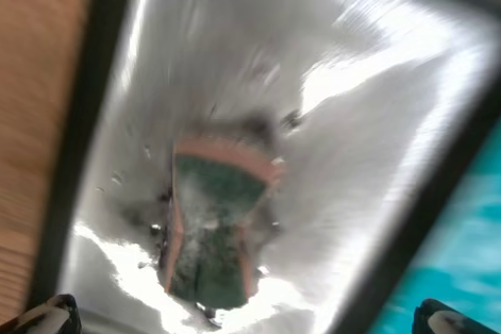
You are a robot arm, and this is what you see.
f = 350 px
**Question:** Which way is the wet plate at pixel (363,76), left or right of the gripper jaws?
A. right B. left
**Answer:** A. right

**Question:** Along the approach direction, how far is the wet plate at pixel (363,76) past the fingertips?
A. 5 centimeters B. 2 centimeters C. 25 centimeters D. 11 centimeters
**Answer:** D. 11 centimeters

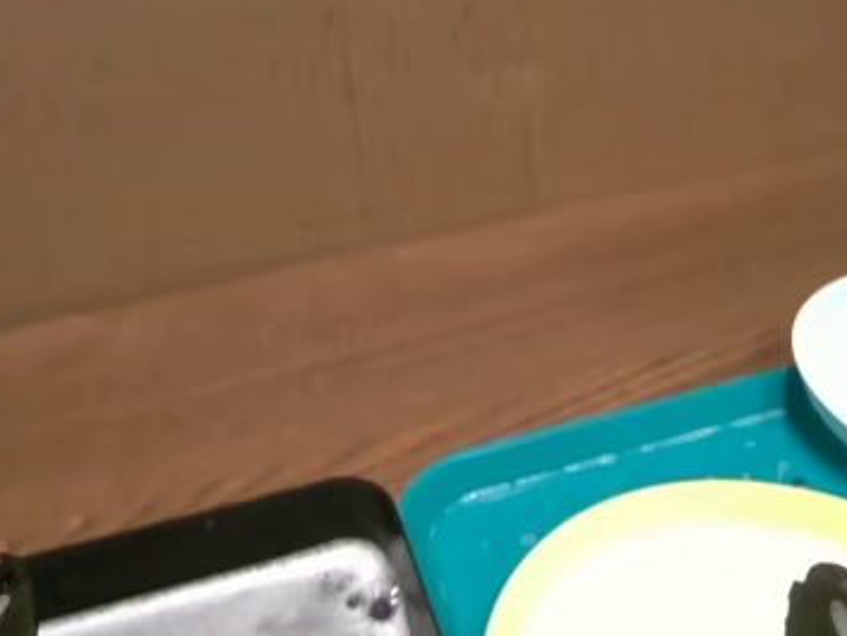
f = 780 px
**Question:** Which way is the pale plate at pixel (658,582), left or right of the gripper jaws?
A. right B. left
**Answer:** A. right

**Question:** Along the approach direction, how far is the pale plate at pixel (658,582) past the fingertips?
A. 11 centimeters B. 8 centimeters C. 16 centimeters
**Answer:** C. 16 centimeters

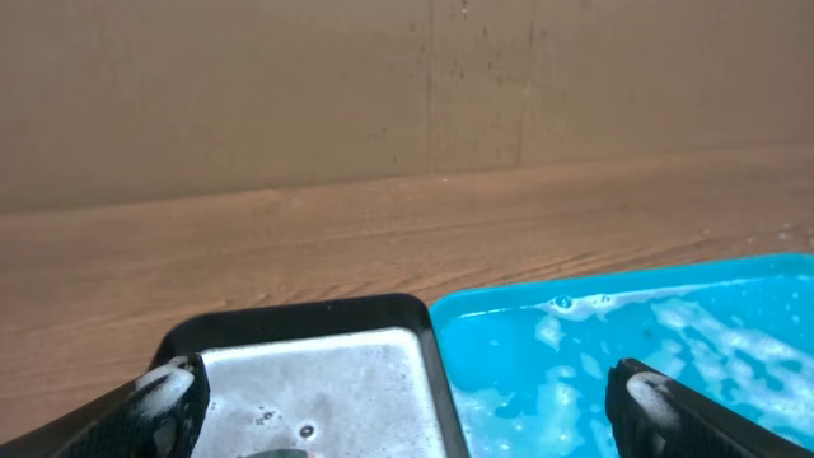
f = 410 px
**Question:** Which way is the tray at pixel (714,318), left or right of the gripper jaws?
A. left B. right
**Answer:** B. right

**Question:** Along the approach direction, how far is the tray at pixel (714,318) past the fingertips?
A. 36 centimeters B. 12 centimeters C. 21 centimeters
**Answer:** C. 21 centimeters

